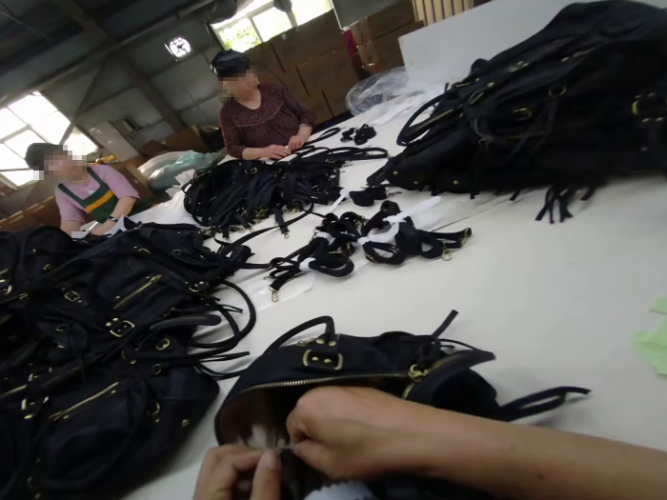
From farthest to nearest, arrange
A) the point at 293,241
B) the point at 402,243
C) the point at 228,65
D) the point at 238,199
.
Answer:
the point at 228,65 → the point at 238,199 → the point at 293,241 → the point at 402,243

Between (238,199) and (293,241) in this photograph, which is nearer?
(293,241)

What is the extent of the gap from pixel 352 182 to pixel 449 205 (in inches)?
13.17

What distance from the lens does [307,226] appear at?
0.78 meters

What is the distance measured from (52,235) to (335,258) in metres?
0.57

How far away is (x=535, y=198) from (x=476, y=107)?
0.23 metres

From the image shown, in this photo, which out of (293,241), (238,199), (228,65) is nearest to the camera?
(293,241)

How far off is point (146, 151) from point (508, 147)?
318.03 inches

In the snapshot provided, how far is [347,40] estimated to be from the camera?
12.442 feet

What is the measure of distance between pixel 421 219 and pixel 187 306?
51.5cm

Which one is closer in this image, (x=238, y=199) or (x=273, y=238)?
(x=273, y=238)

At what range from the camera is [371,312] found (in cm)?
44.3

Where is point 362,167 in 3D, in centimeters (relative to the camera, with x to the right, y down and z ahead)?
(8.8, -36.0, 102.4)

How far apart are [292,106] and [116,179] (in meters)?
1.06

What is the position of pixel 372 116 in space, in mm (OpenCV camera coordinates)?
(165, -792, 1403)

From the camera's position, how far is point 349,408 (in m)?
0.24

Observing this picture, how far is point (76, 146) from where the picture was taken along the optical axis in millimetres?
6046

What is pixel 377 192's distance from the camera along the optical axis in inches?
30.72

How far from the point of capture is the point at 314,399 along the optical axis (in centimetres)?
24.4

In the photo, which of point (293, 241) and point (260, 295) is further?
point (293, 241)

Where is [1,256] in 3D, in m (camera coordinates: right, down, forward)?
(-0.655, 0.017, 0.468)

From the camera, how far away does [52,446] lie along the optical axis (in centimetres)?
32.9

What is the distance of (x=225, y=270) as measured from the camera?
625mm
